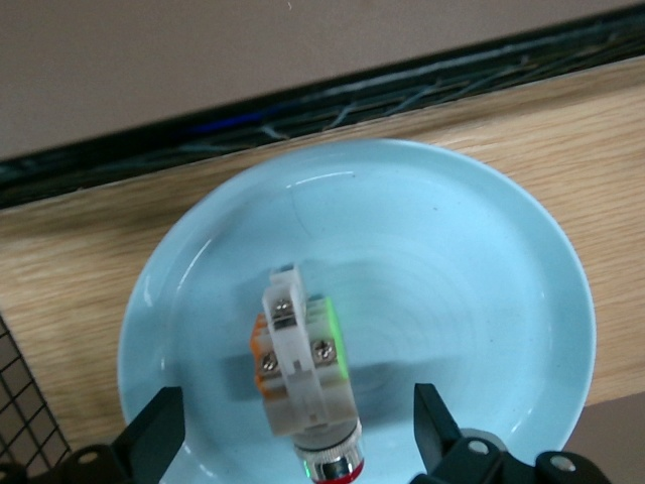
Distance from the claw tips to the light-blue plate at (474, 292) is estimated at 8.5 centimeters.
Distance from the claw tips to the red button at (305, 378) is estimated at 3.9 centimeters.
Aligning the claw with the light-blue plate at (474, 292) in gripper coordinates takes 7.4 centimeters to the right and 4.2 centimeters up.
